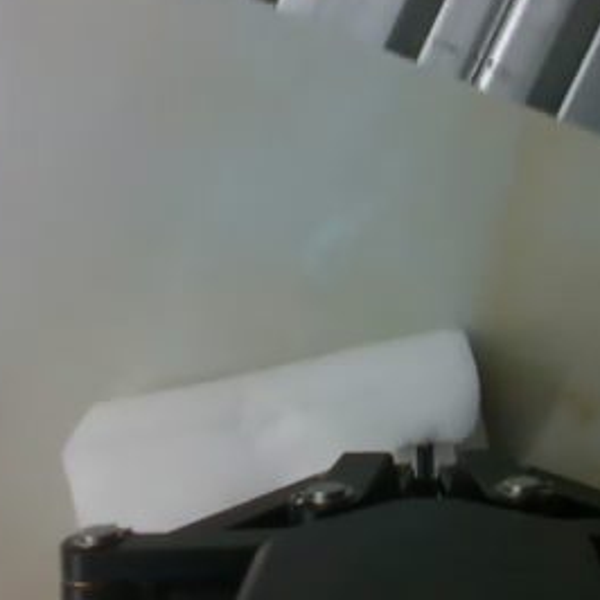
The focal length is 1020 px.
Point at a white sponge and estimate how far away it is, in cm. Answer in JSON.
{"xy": [181, 452], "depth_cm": 23.5}
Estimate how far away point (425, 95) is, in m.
0.268
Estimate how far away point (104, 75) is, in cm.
26.9
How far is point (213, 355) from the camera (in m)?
0.276
